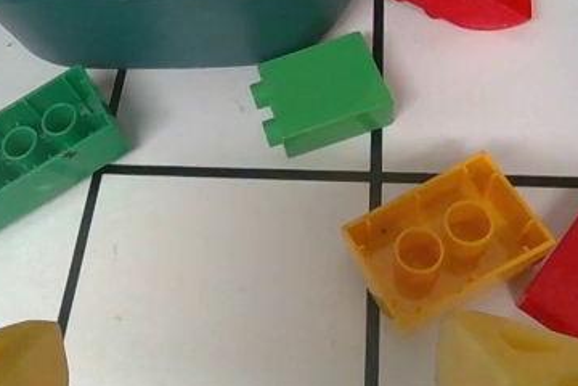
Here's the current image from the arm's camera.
- If a cursor that belongs on the orange-yellow lego near (464, 232) sat on the green lego near (325, 90) instead, which way would it be off, right or left? Answer in JSON.
- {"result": "left"}
- Suppose the wrist-camera picture is spun 180 degrees. Of the green lego near (325, 90) or the orange-yellow lego near (464, 232), which ends up closer to the image's bottom? Answer in JSON.
- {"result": "the green lego"}
- If this photo were printed on thin paper and held up to a light, would the green lego near (325, 90) look to the right or left of the orange-yellow lego near (464, 232) when seen from the back? Answer in JSON.
- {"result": "right"}
